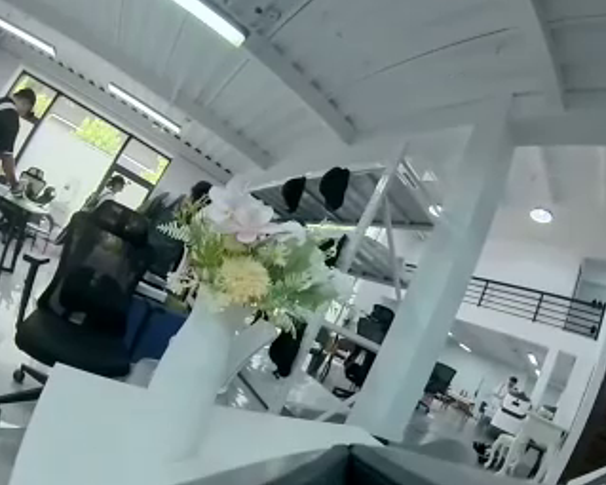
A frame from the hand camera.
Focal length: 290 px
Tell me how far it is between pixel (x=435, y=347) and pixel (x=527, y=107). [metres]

1.606 metres

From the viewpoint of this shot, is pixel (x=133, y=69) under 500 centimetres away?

yes

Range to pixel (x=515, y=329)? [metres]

4.810 metres

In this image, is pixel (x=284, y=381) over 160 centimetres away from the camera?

no

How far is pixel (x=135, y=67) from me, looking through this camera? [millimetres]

3364 millimetres

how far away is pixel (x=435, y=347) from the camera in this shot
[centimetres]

128.8 centimetres

